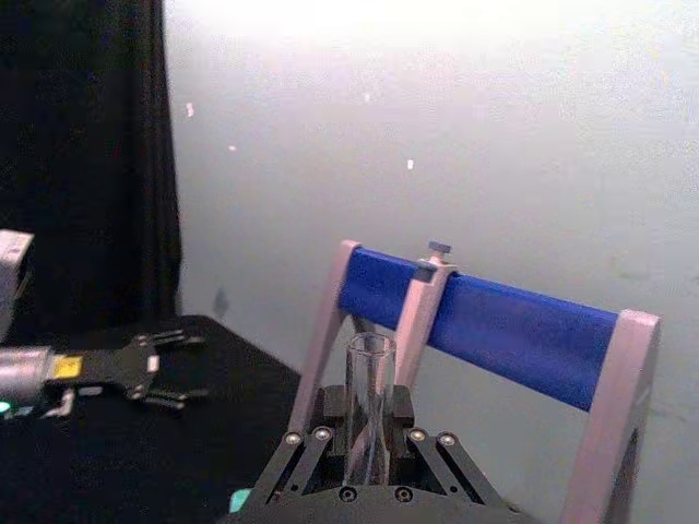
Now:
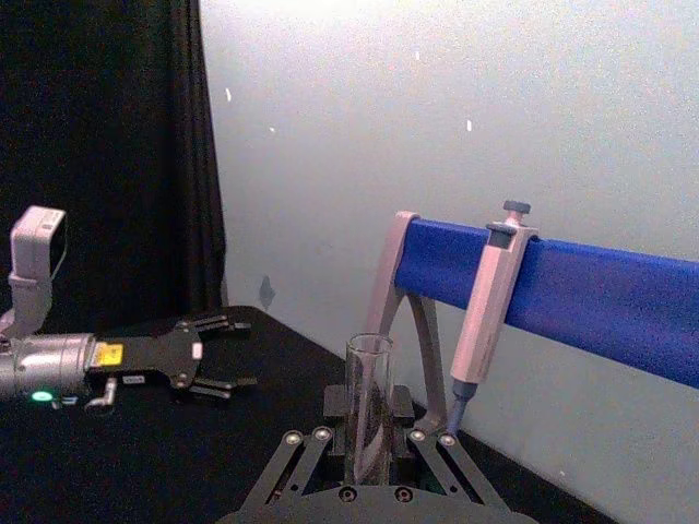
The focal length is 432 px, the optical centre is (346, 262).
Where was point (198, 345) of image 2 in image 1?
[154, 358]
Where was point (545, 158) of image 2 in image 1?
[472, 199]
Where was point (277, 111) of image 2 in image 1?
[238, 132]
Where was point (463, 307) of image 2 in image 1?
[395, 330]
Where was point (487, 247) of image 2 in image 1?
[414, 280]
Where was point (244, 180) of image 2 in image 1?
[202, 194]
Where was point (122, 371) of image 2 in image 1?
[80, 383]
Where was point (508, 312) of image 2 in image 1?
[430, 336]
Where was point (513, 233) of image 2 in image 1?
[435, 270]
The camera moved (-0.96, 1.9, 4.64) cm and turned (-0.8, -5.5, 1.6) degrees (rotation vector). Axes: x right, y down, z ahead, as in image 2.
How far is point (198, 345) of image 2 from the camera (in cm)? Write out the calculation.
Match in image 1: (154, 358)
Lens distortion: small
Corrected for the turn = (154, 358) rotated by (0.8, 5.5, -1.6) degrees = (205, 353)
Shift in y = 353 - 345 = 8 px, too small to triangulate
Depth: about 42.3 cm
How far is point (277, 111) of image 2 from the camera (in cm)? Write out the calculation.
Match in image 1: (238, 132)
Lens distortion: small
Corrected for the turn = (238, 132) rotated by (0.8, 5.5, -1.6) degrees = (277, 130)
Shift in y = 130 - 111 = 19 px
Pixels from centre = 130 - 262 = -132 px
Depth = (focal length * move down - pixels from centre * move ahead) / shift = (432 * 1.9 - (-132) * 4.64) / 19 = (820.8 - (-612.48)) / 19 = 1433.28 / 19 = 75.4 cm
